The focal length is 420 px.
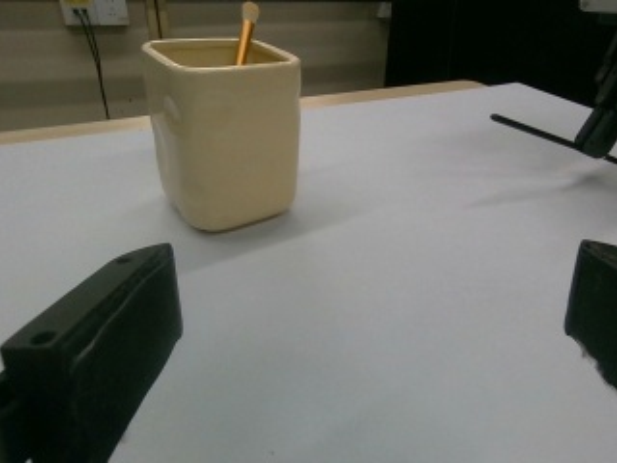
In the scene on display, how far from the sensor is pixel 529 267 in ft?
0.907

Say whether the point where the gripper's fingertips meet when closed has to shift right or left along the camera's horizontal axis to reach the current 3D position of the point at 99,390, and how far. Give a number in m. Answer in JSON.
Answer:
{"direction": "left", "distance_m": 0.048}

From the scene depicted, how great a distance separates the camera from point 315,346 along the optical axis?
215 millimetres

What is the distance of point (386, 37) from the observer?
1.847 meters

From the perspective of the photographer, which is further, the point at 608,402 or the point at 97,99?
the point at 97,99

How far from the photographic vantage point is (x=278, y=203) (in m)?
0.304

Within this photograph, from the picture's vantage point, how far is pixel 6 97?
123.3 centimetres

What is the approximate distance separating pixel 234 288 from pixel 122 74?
1352mm

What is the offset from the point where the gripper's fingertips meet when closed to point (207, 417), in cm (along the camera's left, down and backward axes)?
(6.0, 7.3, -7.0)

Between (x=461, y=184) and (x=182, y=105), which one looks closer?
(x=182, y=105)

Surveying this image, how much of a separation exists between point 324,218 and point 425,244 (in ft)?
0.249

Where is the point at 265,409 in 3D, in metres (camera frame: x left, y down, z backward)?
(0.019, 0.079, -0.185)

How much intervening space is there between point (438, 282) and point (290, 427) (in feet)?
0.430

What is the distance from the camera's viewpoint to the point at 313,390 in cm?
19.4

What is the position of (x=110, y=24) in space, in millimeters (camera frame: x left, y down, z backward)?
(583, -614, -1265)

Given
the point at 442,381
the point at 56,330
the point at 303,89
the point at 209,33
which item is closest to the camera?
the point at 56,330

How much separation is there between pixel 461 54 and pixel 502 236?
1348 mm

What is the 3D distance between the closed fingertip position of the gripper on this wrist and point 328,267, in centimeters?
15.6

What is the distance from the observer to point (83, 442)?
6.3 centimetres

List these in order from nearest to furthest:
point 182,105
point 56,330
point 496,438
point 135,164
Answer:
1. point 56,330
2. point 496,438
3. point 182,105
4. point 135,164

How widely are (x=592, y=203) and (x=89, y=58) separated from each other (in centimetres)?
139.5

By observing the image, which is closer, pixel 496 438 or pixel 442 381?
pixel 496 438

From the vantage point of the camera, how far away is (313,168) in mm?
383

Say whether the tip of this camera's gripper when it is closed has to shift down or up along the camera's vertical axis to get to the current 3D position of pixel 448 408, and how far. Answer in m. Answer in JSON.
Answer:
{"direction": "down", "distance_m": 0.074}

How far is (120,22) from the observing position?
127.8cm

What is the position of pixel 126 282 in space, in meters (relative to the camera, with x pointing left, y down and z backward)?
(0.032, 0.009, -0.076)

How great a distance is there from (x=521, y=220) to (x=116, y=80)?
138.2 centimetres
